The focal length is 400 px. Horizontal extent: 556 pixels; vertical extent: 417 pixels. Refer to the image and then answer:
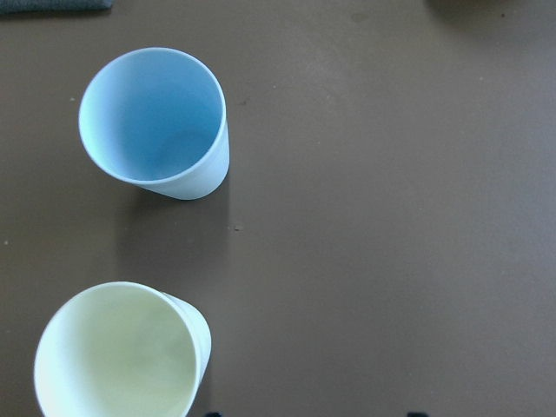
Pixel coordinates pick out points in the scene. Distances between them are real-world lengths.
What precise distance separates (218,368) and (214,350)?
0.46 inches

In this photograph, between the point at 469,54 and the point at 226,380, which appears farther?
the point at 469,54

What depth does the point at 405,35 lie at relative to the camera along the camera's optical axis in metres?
0.299

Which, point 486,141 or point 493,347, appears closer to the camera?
point 493,347

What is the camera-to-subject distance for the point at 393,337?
259mm

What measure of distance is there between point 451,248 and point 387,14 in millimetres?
180

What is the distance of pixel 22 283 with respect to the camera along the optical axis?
0.901ft

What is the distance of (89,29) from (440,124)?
0.276 metres

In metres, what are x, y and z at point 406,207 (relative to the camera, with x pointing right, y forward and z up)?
(0.088, 0.275, 0.000)

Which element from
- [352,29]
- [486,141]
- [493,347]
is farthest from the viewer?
[352,29]

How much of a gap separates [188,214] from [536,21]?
0.963ft

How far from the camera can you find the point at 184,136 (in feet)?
0.919

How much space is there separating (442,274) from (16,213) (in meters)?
0.299

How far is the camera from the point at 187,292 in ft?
0.884

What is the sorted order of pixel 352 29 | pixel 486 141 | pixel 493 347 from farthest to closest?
pixel 352 29 → pixel 486 141 → pixel 493 347

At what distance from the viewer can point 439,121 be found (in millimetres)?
285

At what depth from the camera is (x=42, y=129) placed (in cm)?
29.6

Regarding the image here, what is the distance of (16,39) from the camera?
1.023 feet

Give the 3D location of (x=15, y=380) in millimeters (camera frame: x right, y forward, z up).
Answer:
(-173, 262, -115)

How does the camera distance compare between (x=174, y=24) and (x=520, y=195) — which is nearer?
(x=520, y=195)

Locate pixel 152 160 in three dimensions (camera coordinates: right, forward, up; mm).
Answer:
(-86, 273, 32)

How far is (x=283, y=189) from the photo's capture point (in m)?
0.280

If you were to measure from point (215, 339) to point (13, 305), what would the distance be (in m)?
0.141
